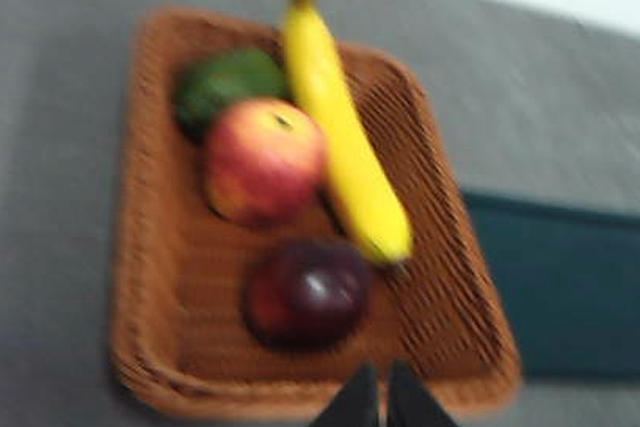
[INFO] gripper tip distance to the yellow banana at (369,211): 29.9 centimeters
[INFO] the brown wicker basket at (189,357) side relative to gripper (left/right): Left
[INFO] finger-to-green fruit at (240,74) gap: 34.1 centimeters
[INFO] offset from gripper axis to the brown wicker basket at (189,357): Left 9.7 centimeters / down 11.9 centimeters
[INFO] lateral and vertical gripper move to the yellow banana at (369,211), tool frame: Left 0.9 centimeters / down 7.5 centimeters
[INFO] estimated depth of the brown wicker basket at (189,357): 35.3 centimeters
